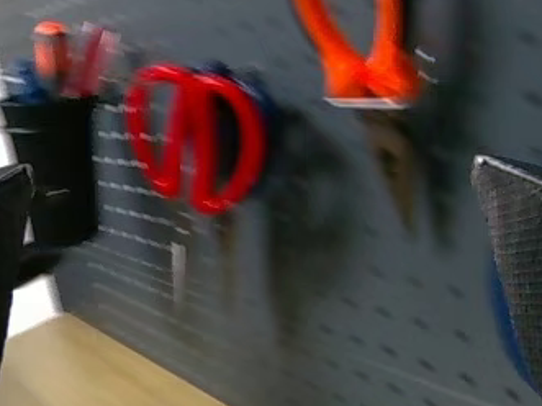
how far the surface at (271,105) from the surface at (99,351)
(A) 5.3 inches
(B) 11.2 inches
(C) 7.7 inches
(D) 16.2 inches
(D) 16.2 inches
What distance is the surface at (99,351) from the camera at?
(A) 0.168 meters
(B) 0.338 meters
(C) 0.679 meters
(C) 0.679 meters
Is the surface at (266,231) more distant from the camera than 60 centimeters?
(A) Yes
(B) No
(B) No
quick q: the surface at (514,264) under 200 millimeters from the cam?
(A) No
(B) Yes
(B) Yes
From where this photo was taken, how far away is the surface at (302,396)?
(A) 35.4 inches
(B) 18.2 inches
(B) 18.2 inches
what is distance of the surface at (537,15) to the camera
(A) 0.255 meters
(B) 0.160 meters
(A) 0.255 meters
